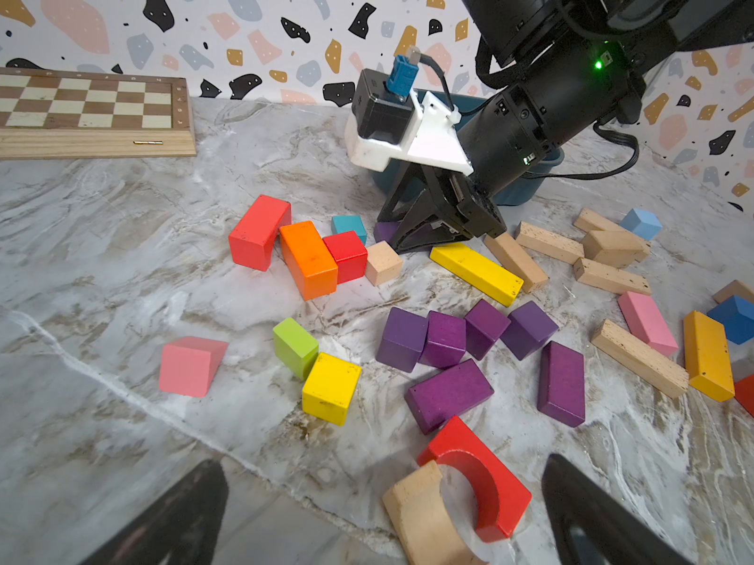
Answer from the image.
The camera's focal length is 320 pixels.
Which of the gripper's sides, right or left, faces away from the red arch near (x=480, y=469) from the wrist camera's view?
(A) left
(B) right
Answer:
(A)
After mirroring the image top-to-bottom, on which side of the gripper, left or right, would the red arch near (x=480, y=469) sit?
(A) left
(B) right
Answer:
(B)
